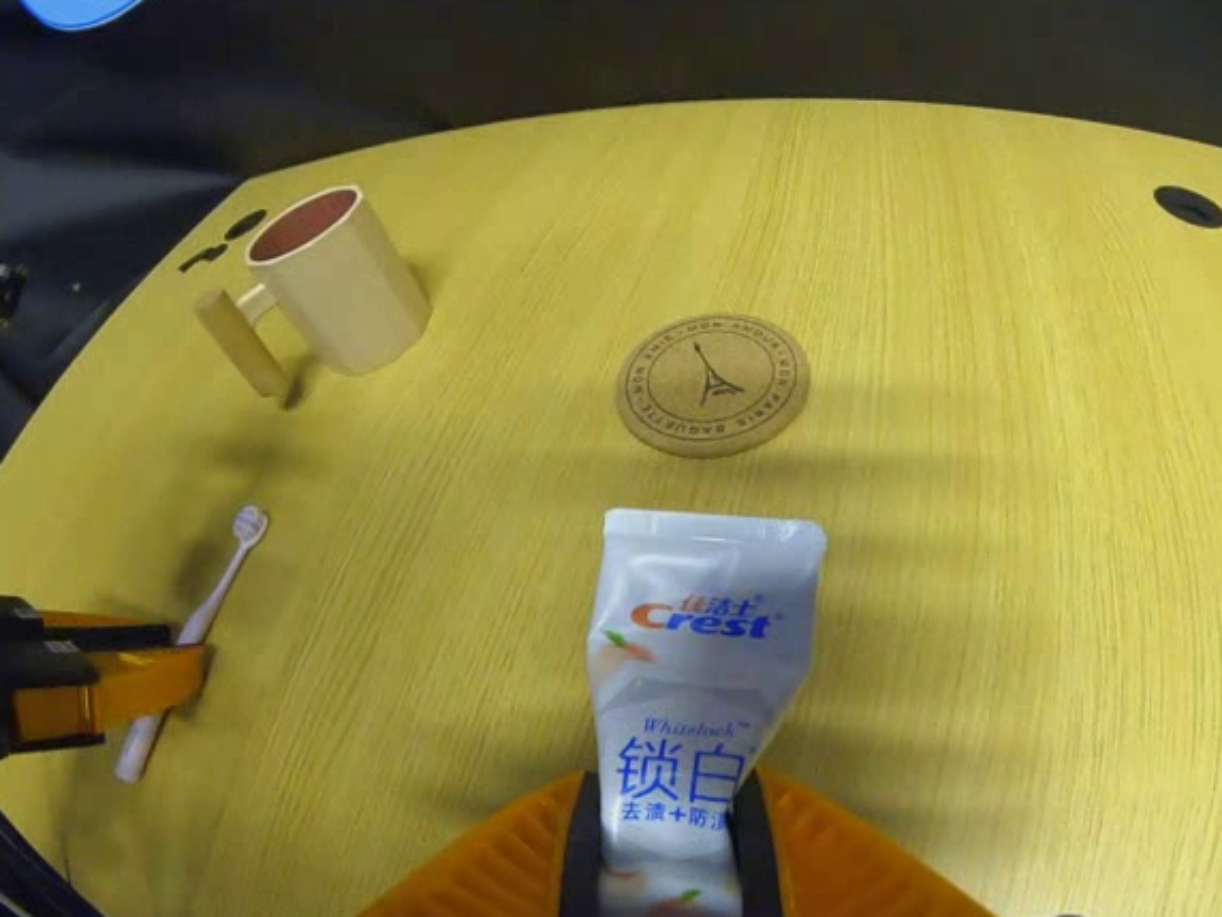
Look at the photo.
**Question:** How far off is the cup @ 321,255 from whoever took this picture (cm)? Digits only.
**Answer:** 31.8

**Question:** width check, the round coaster @ 718,372 vs 4.3 centimeters: is it wider
**Answer:** Yes.

**Question:** Could you work out the distance between the toothbrush @ 244,522 and the round coaster @ 718,372 (cm)? Digits only.
**Answer:** 26.7

**Question:** Which would the camera see as farther away: the round coaster @ 718,372 or the small white toothpaste tube @ 710,576?
**Answer:** round coaster

